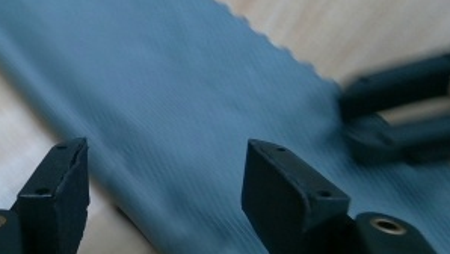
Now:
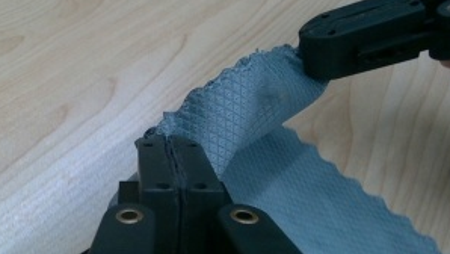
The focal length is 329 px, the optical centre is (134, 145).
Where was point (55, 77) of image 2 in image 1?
out of view
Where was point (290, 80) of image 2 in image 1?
out of view
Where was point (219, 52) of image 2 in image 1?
out of view
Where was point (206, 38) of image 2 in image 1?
out of view
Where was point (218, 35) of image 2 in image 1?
out of view
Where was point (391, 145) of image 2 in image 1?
[294, 2]
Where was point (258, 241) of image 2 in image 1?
on the gripper
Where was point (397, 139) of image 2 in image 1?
out of view
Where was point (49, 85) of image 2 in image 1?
out of view
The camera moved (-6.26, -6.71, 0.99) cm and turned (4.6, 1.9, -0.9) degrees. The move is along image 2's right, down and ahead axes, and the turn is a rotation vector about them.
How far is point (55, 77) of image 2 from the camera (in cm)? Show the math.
In image 1: out of view, so can't triangulate
Depth by eye ~ 18.3 cm
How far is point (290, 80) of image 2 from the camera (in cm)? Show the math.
In image 1: out of view, so can't triangulate
Depth by eye ~ 13.1 cm
